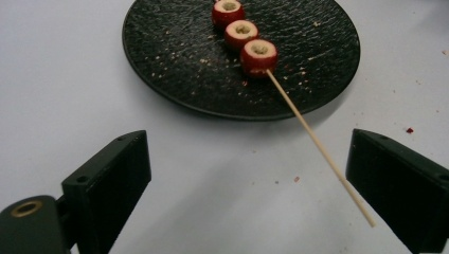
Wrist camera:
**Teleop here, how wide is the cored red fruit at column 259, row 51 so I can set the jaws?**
0.028 m

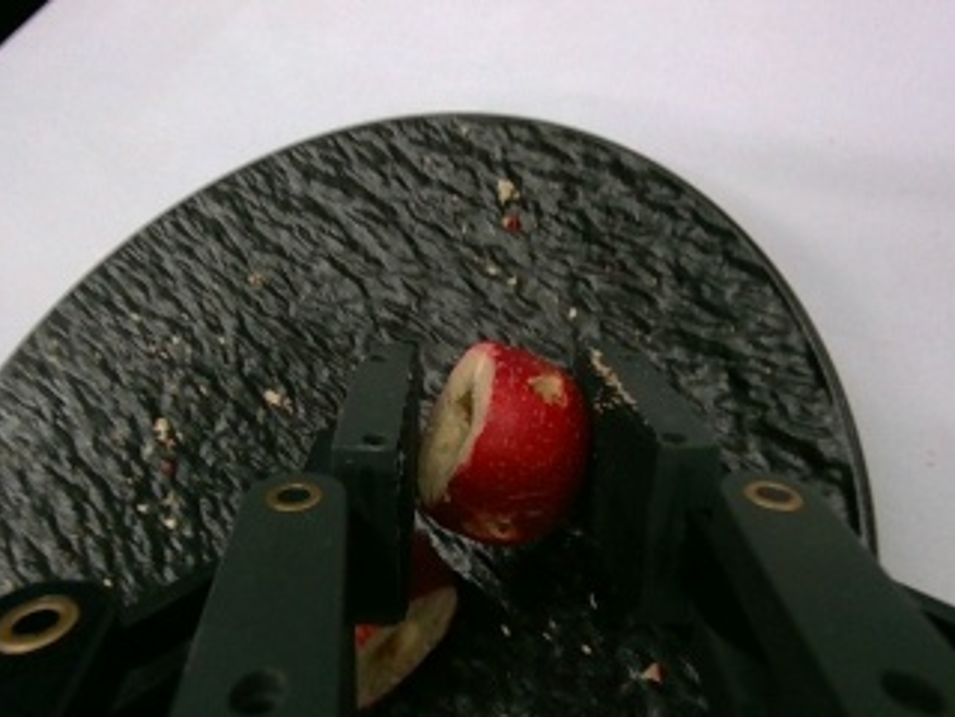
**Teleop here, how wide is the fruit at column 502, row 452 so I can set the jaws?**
0.023 m

